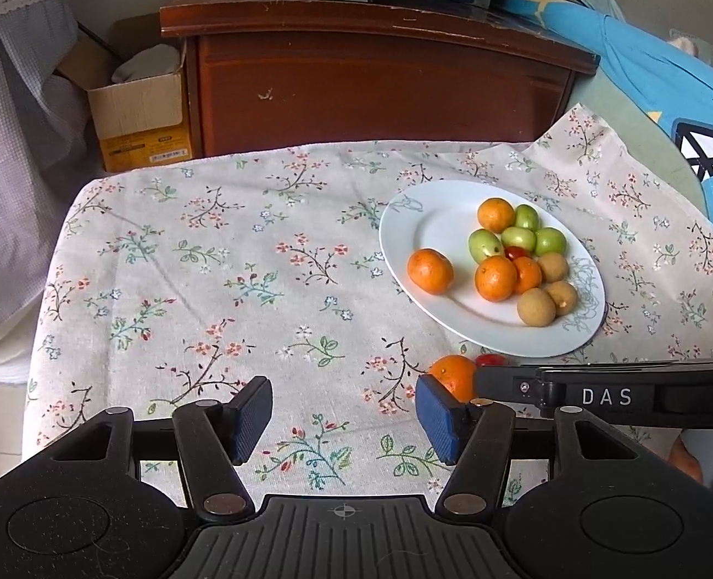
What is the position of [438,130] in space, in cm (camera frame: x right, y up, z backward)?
(9.6, 18.5, -44.5)

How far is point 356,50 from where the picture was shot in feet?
1.131

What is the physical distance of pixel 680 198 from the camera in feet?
1.058

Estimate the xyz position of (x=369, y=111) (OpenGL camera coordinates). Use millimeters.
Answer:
(14, 188, -404)

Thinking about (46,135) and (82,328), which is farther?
(46,135)

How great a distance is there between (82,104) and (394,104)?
1.275ft

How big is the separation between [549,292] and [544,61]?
0.944ft

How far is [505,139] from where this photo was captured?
478 mm

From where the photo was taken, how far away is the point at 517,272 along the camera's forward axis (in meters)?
0.293

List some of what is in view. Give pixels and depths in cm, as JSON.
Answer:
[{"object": "open brown cardboard box", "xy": [139, 118], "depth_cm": 43.5}, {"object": "dark reddish-brown wooden cabinet", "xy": [377, 82], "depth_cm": 37.9}, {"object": "floral-patterned cloth", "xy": [213, 264], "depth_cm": 29.7}]

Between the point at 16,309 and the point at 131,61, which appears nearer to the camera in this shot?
the point at 16,309

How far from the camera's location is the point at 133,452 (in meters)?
0.077

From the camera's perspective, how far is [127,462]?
67 millimetres

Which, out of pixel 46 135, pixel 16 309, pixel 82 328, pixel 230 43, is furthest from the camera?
pixel 16 309

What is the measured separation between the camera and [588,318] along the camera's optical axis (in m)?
0.293

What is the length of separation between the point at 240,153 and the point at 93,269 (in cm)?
19.5

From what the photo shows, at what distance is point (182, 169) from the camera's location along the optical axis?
36.3 centimetres

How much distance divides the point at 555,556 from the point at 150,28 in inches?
32.66
